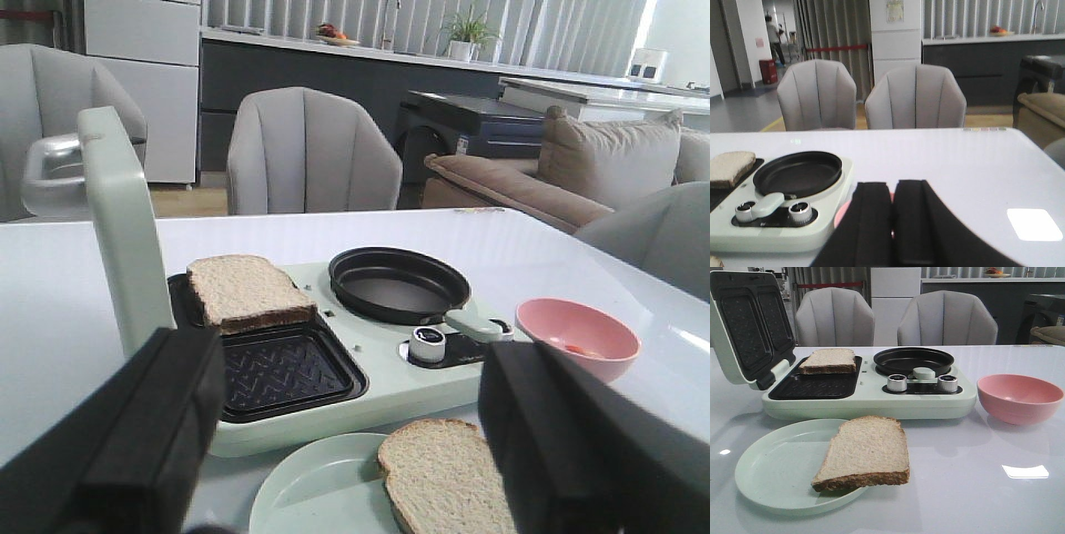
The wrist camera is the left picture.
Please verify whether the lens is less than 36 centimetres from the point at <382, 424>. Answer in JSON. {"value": false}
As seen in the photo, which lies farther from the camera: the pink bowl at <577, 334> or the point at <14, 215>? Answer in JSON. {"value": "point at <14, 215>"}
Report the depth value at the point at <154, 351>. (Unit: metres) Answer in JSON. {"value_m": 0.099}
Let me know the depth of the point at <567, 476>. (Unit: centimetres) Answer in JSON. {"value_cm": 7.6}
